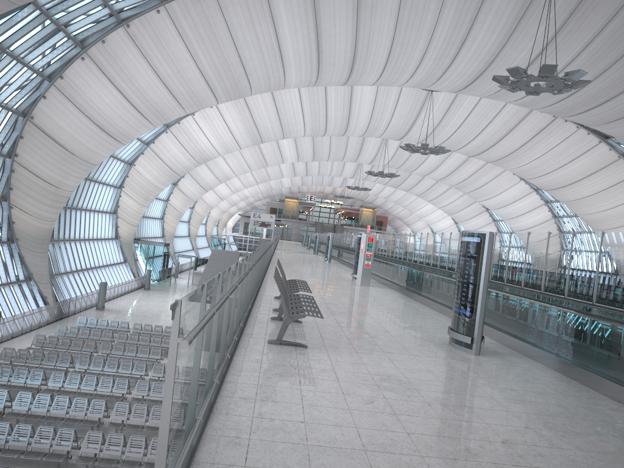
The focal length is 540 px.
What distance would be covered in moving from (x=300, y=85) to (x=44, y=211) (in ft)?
55.3

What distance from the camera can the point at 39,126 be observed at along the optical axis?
2737 centimetres

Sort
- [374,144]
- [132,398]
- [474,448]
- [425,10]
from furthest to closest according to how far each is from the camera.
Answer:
[374,144]
[425,10]
[132,398]
[474,448]

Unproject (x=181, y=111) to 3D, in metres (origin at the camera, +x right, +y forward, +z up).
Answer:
(-7.80, 32.25, 7.29)

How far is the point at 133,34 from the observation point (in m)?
25.5

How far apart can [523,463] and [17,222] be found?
101 ft

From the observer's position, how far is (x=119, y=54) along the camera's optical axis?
26174 millimetres

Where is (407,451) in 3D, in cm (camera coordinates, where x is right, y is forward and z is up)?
(70, 396, -159)

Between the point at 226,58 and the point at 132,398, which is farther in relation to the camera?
the point at 226,58

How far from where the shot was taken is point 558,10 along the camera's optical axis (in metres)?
26.0

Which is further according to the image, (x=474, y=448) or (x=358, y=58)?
(x=358, y=58)

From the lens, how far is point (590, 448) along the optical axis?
4525 millimetres

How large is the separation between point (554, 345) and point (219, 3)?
73.8 feet

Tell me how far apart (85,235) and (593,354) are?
3969cm

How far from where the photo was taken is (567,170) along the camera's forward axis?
48342 millimetres

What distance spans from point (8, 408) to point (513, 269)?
612 inches

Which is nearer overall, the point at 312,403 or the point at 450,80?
the point at 312,403

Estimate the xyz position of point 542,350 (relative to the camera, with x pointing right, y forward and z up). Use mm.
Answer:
(3472, 8157, -1762)

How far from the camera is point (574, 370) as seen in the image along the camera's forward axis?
7228 millimetres

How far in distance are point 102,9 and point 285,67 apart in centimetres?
1021

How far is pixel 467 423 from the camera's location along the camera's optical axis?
4.78 meters

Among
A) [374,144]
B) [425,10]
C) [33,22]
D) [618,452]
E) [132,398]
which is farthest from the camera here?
[374,144]

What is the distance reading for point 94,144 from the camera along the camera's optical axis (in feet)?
99.0
